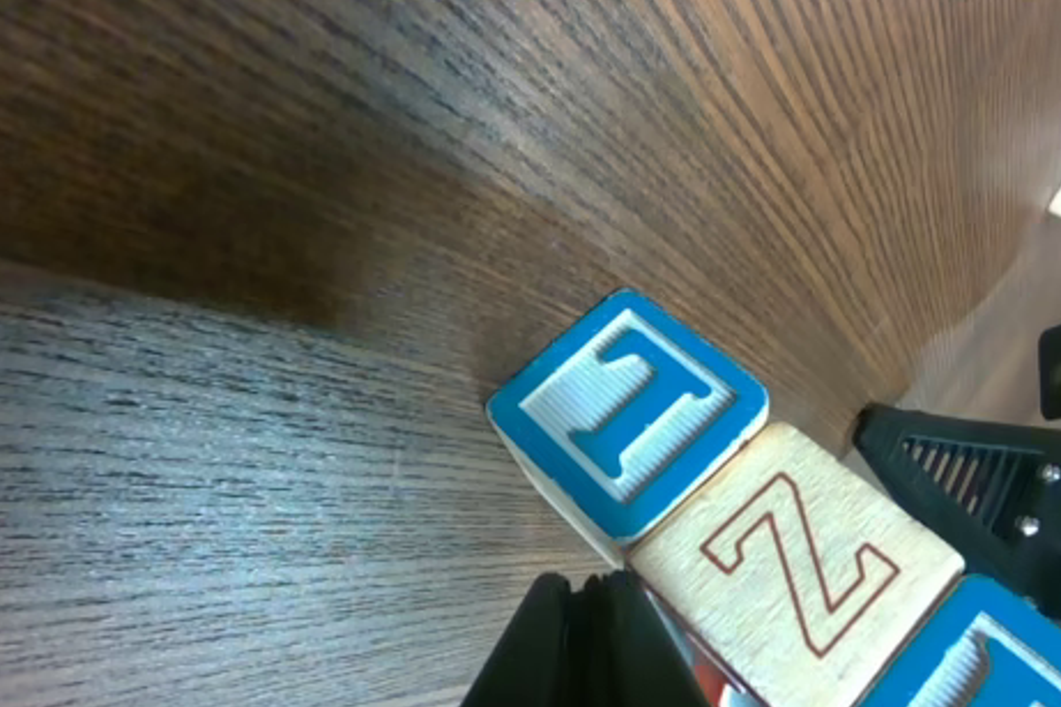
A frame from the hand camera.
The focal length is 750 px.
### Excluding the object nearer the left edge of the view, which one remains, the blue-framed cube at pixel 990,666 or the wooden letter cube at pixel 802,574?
The blue-framed cube

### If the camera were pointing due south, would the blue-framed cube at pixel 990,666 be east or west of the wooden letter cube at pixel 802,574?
West

